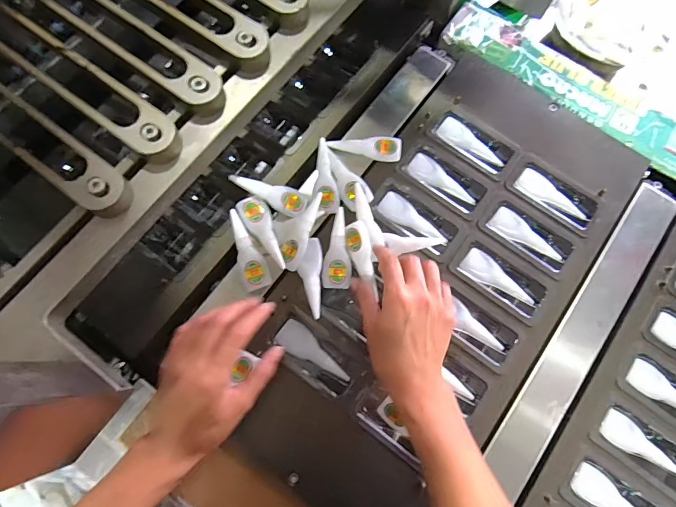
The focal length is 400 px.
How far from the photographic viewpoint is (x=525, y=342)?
1.373 feet

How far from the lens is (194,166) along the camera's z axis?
365 millimetres

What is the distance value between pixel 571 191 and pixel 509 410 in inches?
10.10

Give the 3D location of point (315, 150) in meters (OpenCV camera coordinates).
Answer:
(-0.026, -0.118, 0.463)

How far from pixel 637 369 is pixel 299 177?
1.353 ft

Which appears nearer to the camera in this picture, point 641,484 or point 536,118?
point 641,484

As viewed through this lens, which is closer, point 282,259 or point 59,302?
point 59,302

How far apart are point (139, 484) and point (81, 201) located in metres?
0.230

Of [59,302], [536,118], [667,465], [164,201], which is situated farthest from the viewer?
[536,118]

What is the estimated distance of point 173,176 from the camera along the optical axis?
0.355 m

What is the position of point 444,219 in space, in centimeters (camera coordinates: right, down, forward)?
(12.1, -3.9, 45.7)

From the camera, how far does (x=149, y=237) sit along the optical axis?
0.438 metres

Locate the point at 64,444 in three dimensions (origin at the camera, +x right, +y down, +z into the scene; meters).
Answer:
(-0.195, 0.136, 0.287)

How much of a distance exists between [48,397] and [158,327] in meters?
0.175

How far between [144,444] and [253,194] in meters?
0.250

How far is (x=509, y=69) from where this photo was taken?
52.7 cm

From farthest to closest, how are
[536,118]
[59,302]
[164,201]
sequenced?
[536,118]
[164,201]
[59,302]

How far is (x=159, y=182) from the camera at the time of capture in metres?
0.350

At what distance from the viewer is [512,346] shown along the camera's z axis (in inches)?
16.53

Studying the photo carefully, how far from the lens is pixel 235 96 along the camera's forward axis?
375mm

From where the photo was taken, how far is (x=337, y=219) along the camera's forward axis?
0.436 meters

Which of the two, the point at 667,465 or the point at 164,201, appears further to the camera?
the point at 667,465

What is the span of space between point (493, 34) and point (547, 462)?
0.518m
